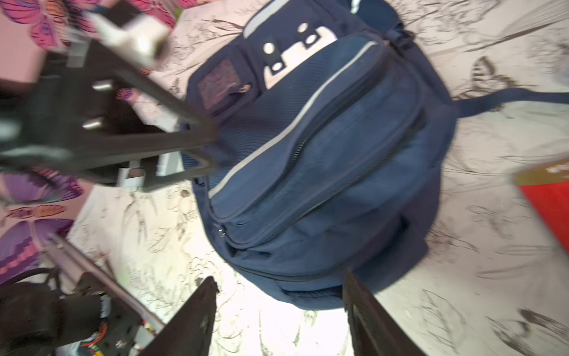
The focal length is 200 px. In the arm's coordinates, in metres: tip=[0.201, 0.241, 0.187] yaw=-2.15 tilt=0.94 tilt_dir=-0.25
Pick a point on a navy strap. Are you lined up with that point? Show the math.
Navy strap: pixel (471, 106)
Spot straight below the gripper: (320, 277)
Gap right in the image ≈ 0.184 m
Gap up in the image ≈ 0.174 m
Image right, in the arm's axes = (cos(yaw), sin(yaw)) = (cos(-2.15), sin(-2.15)) = (-0.547, -0.837)
Image up, in the arm's axes = (-sin(yaw), cos(yaw)) = (0.837, -0.547)
Move = gap right × image right + gap up × image up = 0.184 × (-0.547, -0.837) + 0.174 × (0.837, -0.547) = (0.045, -0.249) m
Goal = tip + move = (0.201, 0.241) + (0.045, -0.249) = (0.246, -0.008) m
Length of the move = √(0.045² + (-0.249)²) = 0.253 m
Lined up (within 0.02 m)? 0.253 ≥ 0.02, so no
